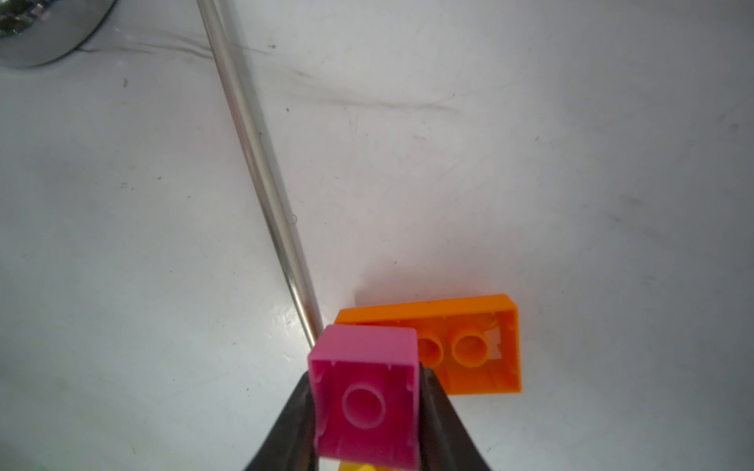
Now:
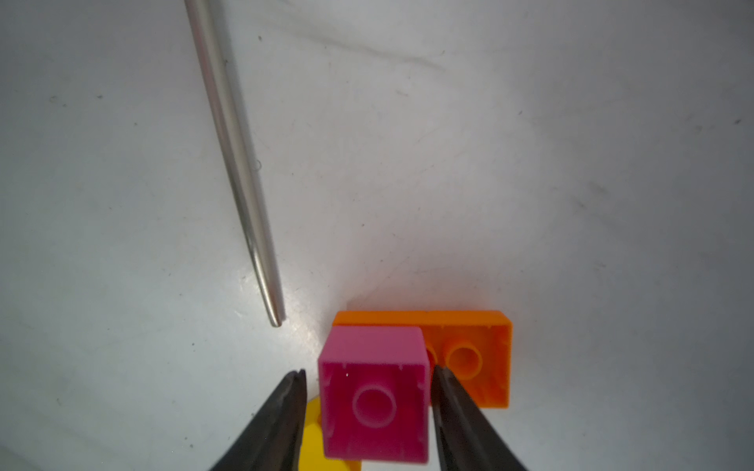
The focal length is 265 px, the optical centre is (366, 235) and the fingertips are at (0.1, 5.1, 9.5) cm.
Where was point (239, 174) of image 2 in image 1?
[278, 228]
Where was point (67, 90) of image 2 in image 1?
[132, 176]
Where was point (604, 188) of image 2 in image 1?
[637, 199]
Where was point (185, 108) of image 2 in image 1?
[229, 177]
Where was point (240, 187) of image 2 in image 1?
[279, 240]
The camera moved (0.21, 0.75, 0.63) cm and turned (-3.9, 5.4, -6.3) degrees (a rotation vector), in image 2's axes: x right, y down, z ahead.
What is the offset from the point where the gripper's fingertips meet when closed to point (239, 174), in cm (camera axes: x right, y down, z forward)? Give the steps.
Same point in image 1: (278, 228)
Lens distortion: small, but non-square pixels can throw off triangulation
Depth ~ 10.5 cm
Right of the camera = (x - centre x) * depth / focal length = (239 - 366) * 10.5 / 265 = -5.0 cm
Down from the camera = (y - centre y) * depth / focal length = (174 - 235) * 10.5 / 265 = -2.4 cm
From the fingertips = (right, down, depth) - fingertips = (-5.0, -2.4, 10.5) - (0.1, 5.1, 9.5) = (-5.1, -7.5, 1.0) cm
Between the fingers? no
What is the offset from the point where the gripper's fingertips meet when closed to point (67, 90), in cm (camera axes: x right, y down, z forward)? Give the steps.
Same point in image 1: (132, 176)
Lens distortion: small, but non-square pixels can throw off triangulation
Depth ~ 10.6 cm
Right of the camera ~ -12.1 cm
Down from the camera ~ -5.5 cm
From the fingertips = (right, down, depth) - fingertips = (-12.1, -5.5, 10.6) - (0.1, 5.1, 9.5) = (-12.2, -10.6, 1.1) cm
Between the fingers? no
